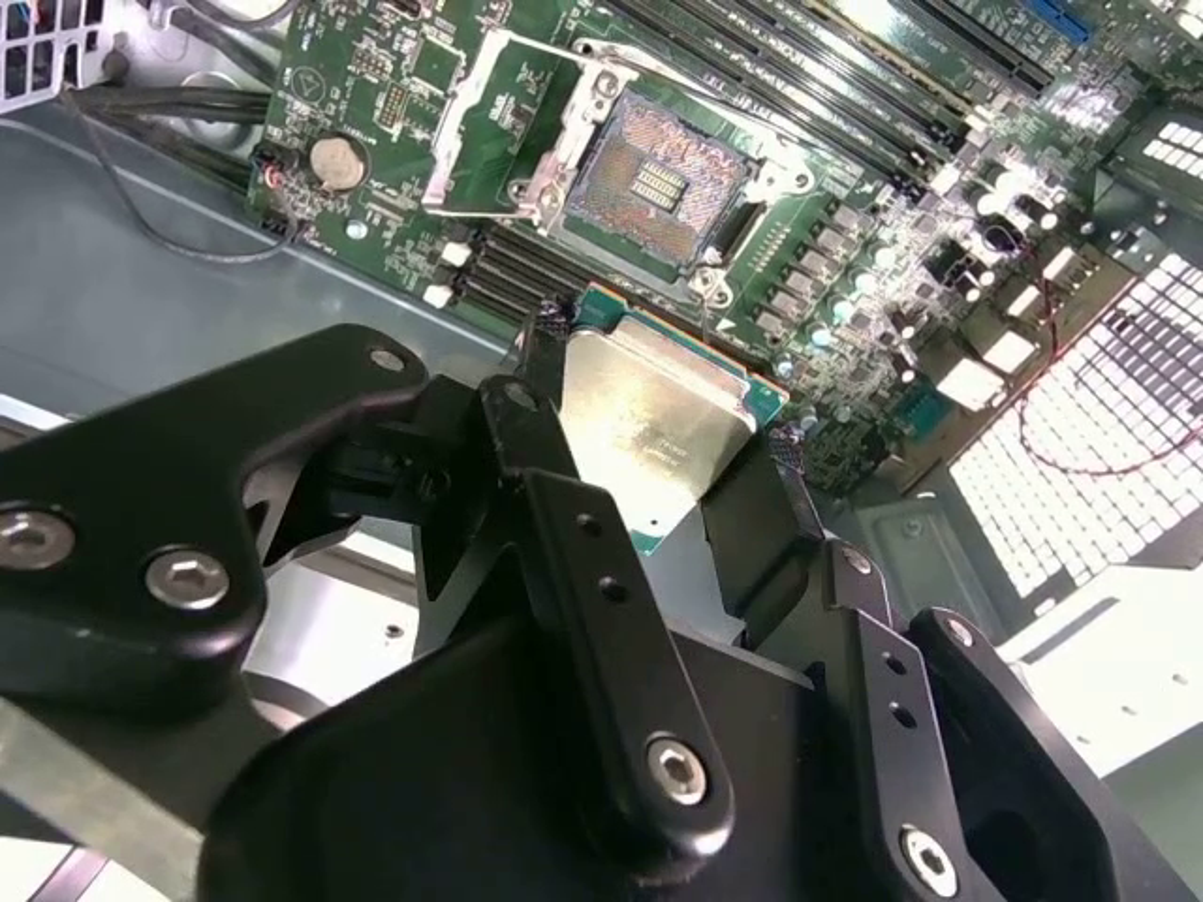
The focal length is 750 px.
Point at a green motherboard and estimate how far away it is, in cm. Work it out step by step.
Pixel: (803, 179)
Opposite edges: (314, 247), (1074, 247)
Apparent size = 1074 − 314 = 760 px
True size ≈ 30.3 cm
Depth = focal length × true size / apparent size = 750 × 30.3 / 760 = 29.9 cm
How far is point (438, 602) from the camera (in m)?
0.104
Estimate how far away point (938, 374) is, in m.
0.309
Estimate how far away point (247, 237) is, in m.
0.293
